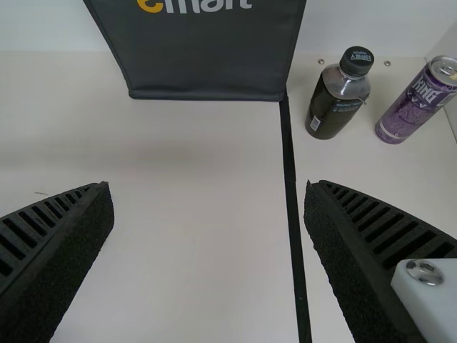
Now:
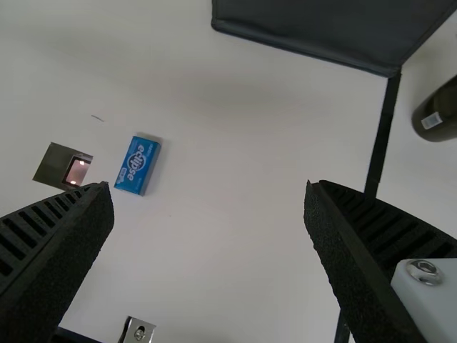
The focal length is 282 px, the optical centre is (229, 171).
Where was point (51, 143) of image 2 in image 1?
out of view
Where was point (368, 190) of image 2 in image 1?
[289, 190]
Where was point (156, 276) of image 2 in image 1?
[123, 320]
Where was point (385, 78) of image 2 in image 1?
[277, 103]
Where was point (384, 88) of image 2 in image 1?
[278, 109]
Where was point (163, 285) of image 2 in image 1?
[131, 326]
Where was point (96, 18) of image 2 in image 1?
[29, 112]
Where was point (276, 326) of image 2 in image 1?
[244, 330]
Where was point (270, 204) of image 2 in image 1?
[211, 224]
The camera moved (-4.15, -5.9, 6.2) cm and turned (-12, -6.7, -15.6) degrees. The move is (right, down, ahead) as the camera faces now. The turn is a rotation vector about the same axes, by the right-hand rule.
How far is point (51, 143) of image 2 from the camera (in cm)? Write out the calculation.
Match in image 1: out of view, so can't triangulate
Estimated depth ≈ 41.8 cm
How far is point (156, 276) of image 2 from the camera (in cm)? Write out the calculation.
Match in image 1: (123, 320)
Lens distortion: small
Without the rotation = (123, 320) rotated by (12, 6.7, 15.6) degrees = (141, 222)
Disparity in y = 222 − 276 = -54 px
Pixels from centre = 222 − 171 = 51 px
Depth = (focal length × move down − pixels from centre × move ahead) / disparity = (282 × (-5.9) − 51 × 6.2) / (-54) = (-1663.8 − 316.2) / (-54) = -1980 / (-54) = 36.7 cm
